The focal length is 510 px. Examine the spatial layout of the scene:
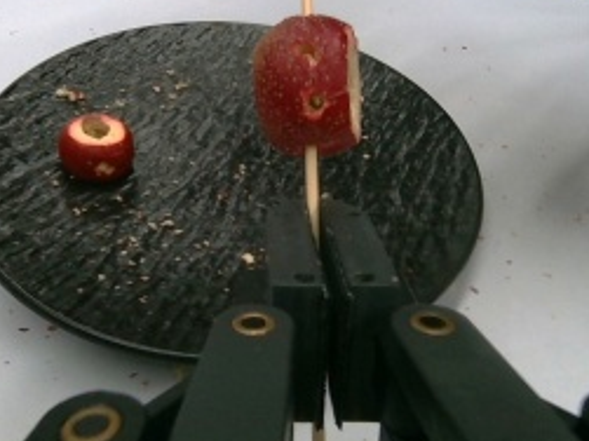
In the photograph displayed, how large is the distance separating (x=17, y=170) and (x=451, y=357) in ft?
0.598

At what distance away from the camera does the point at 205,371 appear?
2.43 inches

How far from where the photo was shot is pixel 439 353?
0.066 meters

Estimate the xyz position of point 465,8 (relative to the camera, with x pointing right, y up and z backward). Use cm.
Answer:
(13.0, 16.2, -39.3)

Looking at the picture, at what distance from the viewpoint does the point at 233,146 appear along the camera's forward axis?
0.758 ft

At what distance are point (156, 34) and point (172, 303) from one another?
171 millimetres

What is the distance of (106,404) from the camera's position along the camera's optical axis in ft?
0.195

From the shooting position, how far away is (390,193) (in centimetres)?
21.6

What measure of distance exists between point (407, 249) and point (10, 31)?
0.875 ft

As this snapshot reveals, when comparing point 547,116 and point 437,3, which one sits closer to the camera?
point 547,116

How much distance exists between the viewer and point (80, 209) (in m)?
0.187

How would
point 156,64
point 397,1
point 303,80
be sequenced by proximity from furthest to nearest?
point 397,1, point 156,64, point 303,80

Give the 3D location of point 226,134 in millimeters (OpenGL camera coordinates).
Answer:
(-32, 40, -236)

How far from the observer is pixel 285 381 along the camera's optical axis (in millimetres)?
61

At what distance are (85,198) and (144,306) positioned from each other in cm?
6.0

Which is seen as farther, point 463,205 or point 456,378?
point 463,205

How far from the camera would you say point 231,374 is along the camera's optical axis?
62 millimetres
